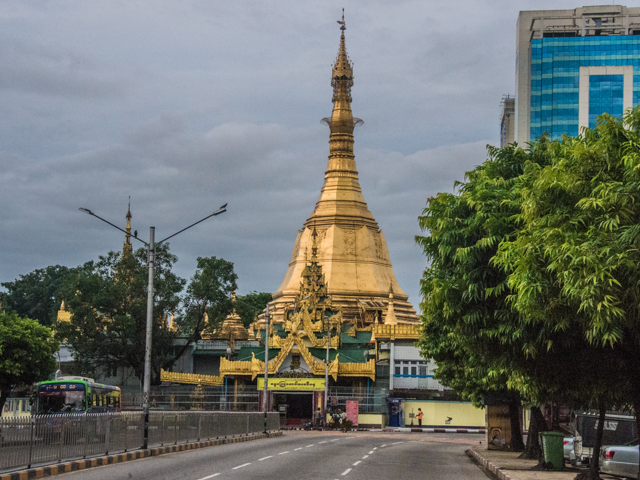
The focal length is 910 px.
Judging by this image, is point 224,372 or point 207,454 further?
point 224,372

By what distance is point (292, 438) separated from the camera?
40397mm

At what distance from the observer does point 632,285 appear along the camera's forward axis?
1406 cm

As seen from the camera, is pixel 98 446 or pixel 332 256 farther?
pixel 332 256

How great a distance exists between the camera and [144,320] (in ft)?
207

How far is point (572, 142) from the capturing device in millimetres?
17619

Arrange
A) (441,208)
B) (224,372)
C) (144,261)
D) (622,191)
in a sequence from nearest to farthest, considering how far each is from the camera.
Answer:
(622,191)
(441,208)
(224,372)
(144,261)

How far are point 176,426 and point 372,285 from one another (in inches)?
1732

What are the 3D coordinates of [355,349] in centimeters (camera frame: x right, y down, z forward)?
(226, 704, 5825)

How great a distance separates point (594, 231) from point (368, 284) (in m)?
59.2

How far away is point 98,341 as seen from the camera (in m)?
62.5

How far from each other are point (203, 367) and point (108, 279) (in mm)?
12850

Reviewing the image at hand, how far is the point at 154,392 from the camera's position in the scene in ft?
184

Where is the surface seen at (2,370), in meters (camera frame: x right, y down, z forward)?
(-15.14, 6.22, 43.47)

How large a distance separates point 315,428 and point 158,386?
15192mm

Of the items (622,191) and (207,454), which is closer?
(622,191)

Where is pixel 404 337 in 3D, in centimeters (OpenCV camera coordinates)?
(523, 603, 5621)

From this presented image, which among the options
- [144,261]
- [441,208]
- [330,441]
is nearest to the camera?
[441,208]

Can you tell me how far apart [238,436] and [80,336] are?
2757 cm

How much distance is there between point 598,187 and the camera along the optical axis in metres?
14.5

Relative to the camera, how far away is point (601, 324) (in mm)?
13822

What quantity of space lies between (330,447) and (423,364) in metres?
24.1

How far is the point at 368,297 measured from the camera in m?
72.5
